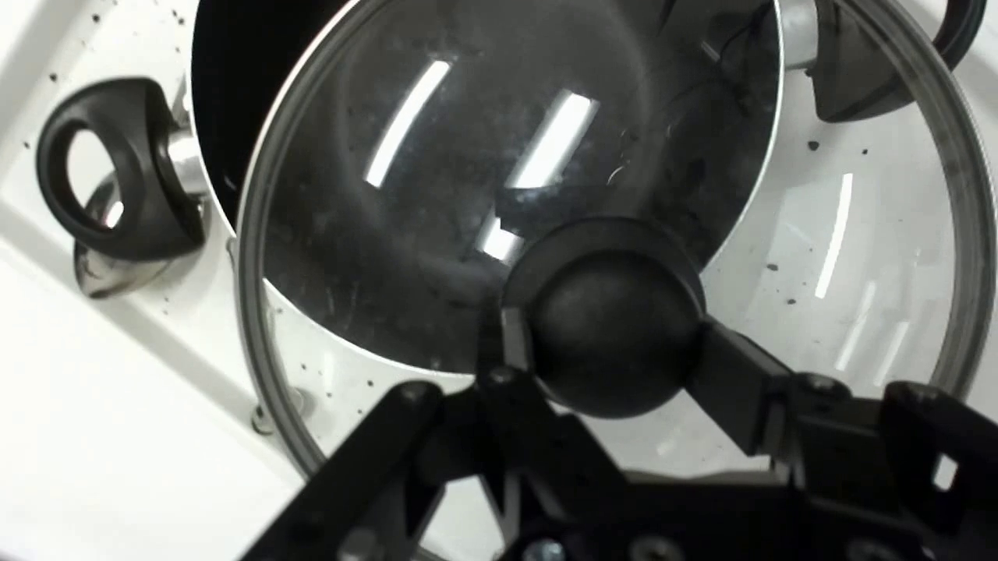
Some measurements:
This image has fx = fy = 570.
the pot handle at <119, 110> overall length: 3.1 in
breadth of the pot handle at <119, 110>: 2.2 in
less depth (the pot handle at <119, 110> vs the lid at <791, 207>): The pot handle
